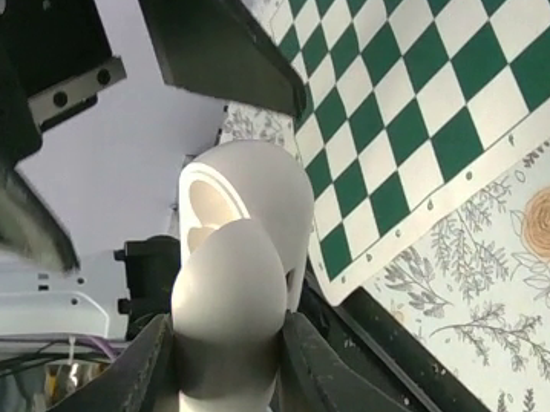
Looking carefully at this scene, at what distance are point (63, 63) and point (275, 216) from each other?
0.486 feet

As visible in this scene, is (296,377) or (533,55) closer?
(296,377)

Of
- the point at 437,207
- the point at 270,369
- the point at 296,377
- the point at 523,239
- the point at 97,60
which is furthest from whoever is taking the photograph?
the point at 437,207

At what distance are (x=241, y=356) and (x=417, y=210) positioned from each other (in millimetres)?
359

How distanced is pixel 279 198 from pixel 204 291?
25 mm

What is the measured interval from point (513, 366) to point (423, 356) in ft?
0.254

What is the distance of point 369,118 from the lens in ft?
1.721

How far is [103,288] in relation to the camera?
526 mm

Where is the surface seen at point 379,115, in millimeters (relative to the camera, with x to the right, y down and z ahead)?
(78, -68, 514)

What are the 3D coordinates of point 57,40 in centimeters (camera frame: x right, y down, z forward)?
(-7.9, -6.0, 23.9)

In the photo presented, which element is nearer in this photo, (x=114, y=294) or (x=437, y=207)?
(x=437, y=207)

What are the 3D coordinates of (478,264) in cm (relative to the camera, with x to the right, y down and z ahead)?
(12.3, 3.6, 40.9)

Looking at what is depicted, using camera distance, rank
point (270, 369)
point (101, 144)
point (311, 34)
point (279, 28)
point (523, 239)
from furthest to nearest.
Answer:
1. point (101, 144)
2. point (279, 28)
3. point (311, 34)
4. point (523, 239)
5. point (270, 369)

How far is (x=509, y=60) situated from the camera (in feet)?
1.334

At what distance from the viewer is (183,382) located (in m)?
0.127

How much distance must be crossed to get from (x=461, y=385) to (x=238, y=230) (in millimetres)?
331

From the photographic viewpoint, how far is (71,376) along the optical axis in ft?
3.295

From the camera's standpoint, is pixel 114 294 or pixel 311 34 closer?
pixel 114 294

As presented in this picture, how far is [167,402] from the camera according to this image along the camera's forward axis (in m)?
0.111

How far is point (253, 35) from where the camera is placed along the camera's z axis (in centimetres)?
20.4

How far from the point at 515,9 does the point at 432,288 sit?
178mm

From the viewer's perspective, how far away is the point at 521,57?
39.9cm

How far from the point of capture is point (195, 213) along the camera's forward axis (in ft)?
0.456
